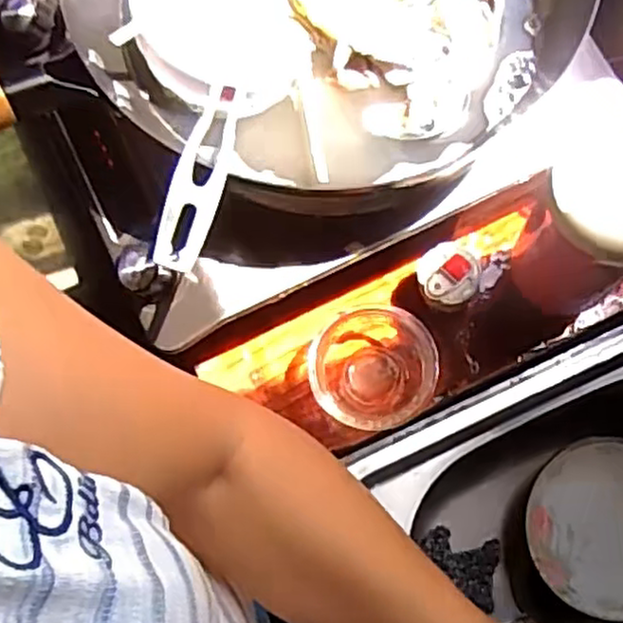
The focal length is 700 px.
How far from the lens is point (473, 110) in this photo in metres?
0.48

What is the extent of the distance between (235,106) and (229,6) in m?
0.09

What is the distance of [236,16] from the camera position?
0.52m

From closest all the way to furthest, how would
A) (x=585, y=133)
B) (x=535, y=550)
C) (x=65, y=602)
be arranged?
(x=65, y=602), (x=585, y=133), (x=535, y=550)

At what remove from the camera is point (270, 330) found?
55.5 centimetres

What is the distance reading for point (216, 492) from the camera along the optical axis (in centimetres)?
34.3

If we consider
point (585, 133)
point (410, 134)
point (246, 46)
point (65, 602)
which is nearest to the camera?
point (65, 602)

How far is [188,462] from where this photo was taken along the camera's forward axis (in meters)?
0.32

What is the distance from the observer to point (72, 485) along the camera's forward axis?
0.22 metres

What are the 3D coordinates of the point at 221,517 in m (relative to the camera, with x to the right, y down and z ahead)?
(-0.044, 0.102, 0.344)

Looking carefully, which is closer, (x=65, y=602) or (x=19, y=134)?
(x=65, y=602)

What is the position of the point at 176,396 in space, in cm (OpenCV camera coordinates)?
(-5.9, 3.8, 31.6)

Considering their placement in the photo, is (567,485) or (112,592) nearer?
(112,592)

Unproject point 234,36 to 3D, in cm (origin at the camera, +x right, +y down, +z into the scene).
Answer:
(-5.4, -19.7, 52.8)

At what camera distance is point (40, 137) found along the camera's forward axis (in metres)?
0.53

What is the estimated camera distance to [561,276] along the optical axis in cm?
48.8

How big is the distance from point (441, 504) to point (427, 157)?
1.137ft

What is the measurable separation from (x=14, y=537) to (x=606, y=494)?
606 millimetres

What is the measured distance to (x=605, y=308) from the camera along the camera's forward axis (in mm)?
560

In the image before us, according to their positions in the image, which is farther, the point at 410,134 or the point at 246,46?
the point at 246,46

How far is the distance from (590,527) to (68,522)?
0.58m

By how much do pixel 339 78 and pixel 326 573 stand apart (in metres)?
0.32

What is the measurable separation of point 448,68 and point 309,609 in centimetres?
35.3
